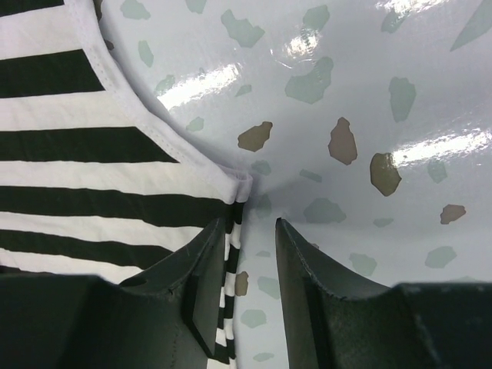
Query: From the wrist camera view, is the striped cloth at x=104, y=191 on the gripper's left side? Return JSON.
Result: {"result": true}
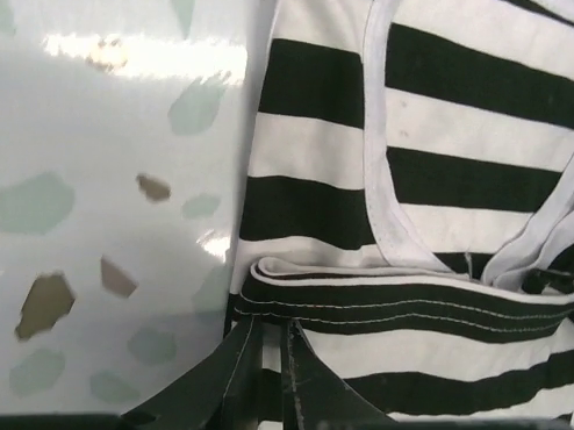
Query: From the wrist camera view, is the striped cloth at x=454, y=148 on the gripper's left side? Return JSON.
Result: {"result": false}
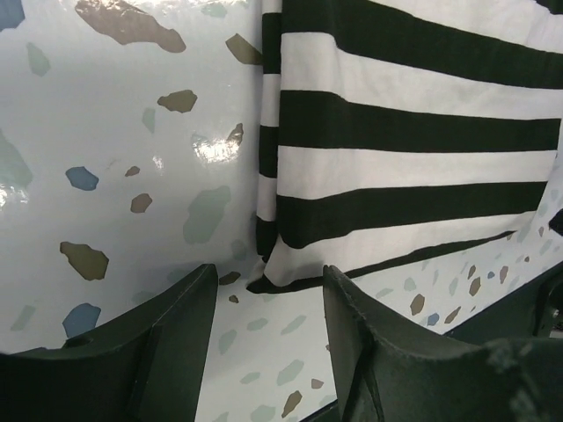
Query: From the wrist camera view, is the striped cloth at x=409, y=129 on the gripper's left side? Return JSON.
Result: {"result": false}
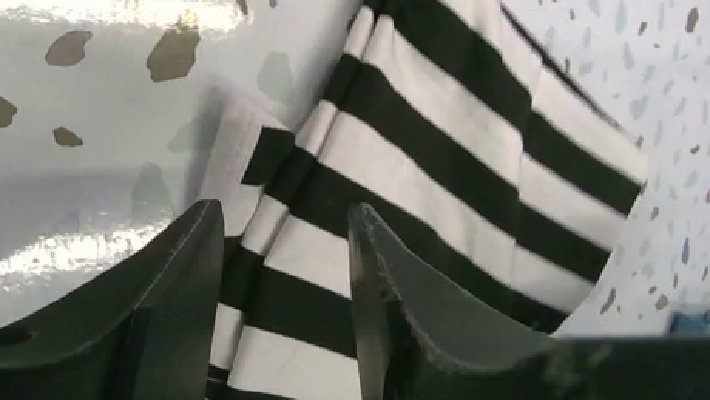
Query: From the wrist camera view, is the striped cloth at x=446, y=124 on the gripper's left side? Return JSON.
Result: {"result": false}
